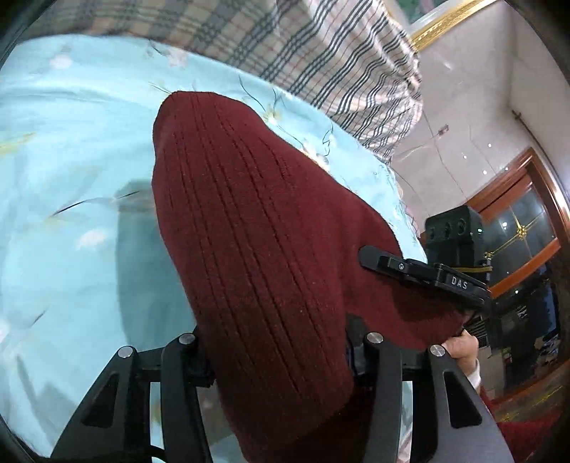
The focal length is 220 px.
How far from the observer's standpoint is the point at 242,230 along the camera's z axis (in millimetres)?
81

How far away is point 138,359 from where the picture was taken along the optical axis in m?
0.07

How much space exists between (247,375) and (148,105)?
0.27 m

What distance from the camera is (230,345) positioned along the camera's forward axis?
0.236 feet

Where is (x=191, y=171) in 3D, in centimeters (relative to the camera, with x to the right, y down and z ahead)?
(-4.0, -3.0, 8.9)

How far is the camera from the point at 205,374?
0.07 metres

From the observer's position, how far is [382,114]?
1.764 feet

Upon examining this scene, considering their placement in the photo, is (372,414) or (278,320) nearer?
(372,414)

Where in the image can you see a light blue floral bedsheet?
[71,178]

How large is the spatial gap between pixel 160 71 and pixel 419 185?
5.865ft

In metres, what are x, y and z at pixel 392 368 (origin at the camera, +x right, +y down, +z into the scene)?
(0.039, 0.045, 0.060)

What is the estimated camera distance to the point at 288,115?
1.179 feet

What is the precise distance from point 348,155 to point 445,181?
1515 mm

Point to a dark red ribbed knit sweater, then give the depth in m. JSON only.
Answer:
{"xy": [256, 228], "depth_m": 0.083}

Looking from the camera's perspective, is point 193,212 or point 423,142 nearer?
point 193,212

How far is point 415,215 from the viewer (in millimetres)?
1675

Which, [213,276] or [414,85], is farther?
[414,85]

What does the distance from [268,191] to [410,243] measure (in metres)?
0.61

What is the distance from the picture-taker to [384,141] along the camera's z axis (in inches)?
25.46

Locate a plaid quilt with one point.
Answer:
[320,46]

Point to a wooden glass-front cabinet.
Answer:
(524, 228)
